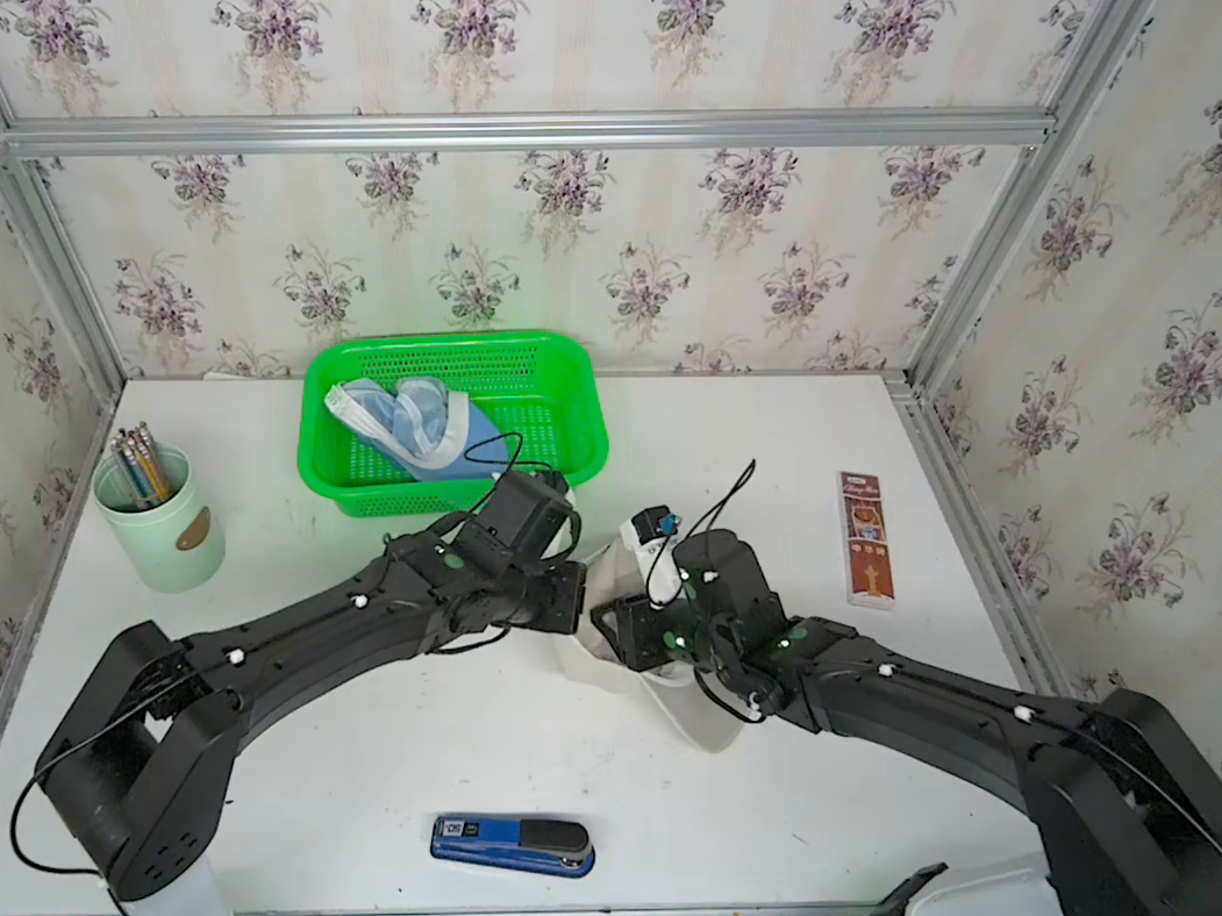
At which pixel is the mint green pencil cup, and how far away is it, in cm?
(174, 544), 93.8 cm
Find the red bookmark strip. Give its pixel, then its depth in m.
(867, 559), 1.022 m
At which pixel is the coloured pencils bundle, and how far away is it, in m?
(144, 471), 0.923 m
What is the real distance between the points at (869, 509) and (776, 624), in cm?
45.0
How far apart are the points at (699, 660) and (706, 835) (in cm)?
21.4
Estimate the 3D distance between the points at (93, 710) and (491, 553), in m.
0.299
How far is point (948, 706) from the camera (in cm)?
53.6
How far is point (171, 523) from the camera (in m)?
0.903
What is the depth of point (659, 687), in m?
0.837
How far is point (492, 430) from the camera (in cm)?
112.0
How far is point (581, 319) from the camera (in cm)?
121.1
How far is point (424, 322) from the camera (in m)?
1.201
